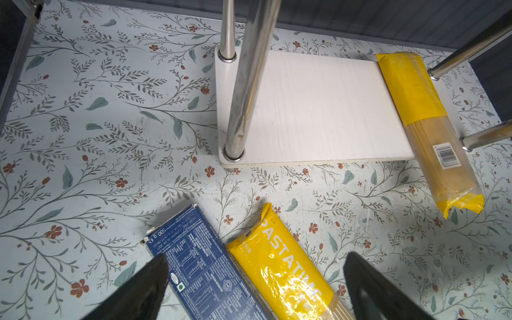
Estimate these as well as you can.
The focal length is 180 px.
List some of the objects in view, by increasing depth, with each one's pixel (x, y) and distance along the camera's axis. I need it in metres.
- blue pasta box: [209, 283]; 0.227 m
- yellow pasta package: [291, 285]; 0.251 m
- yellow pasta package: [450, 178]; 0.285 m

